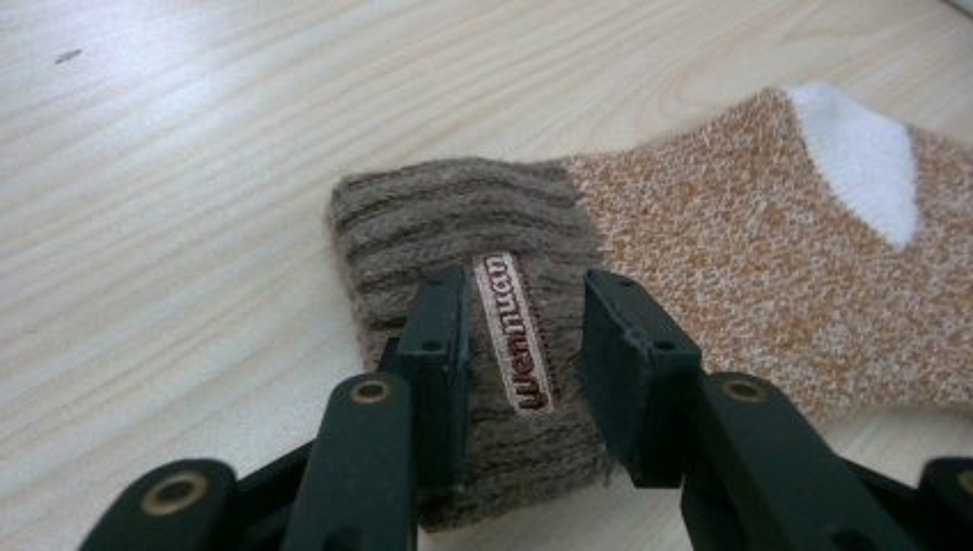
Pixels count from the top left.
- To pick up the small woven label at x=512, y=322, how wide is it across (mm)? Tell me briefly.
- Maybe 11 millimeters.
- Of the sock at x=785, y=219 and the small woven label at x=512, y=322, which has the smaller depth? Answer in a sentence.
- Pretty sure it's the small woven label.
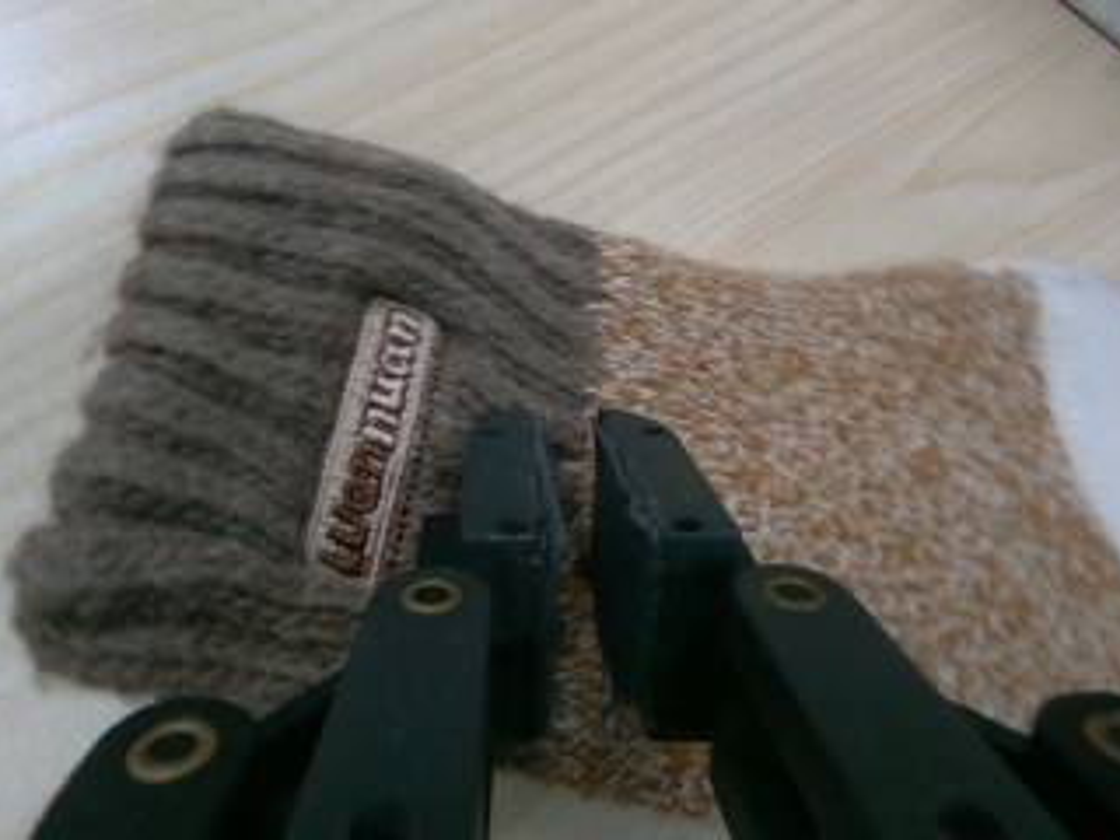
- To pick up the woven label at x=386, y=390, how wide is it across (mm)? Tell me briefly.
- Maybe 13 millimeters.
